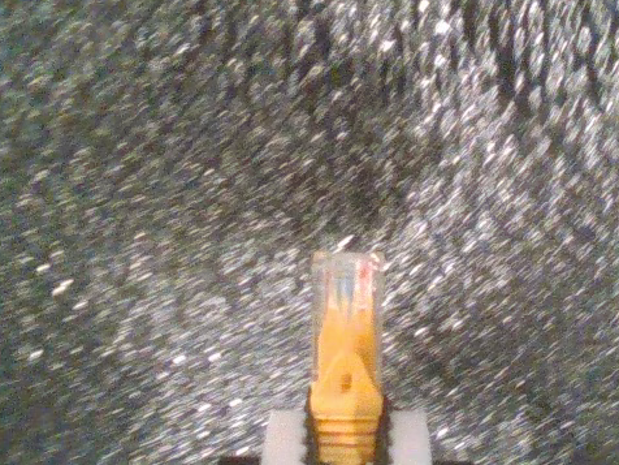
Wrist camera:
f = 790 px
Looking at point (12,87) and point (584,391), the one further back is point (584,391).
Looking through the camera, point (613,455) is about 32 centimeters away.
The scene depth at point (33,202) is 28 centimeters.
Taking depth into account, point (613,455) and point (42,91) are 26 centimeters apart.
In camera coordinates, point (317,80) has a depth of 28 centimeters.
The camera sees point (94,413) at a depth of 30 centimeters.
The estimated depth of point (42,91) from the camera is 27 centimeters.
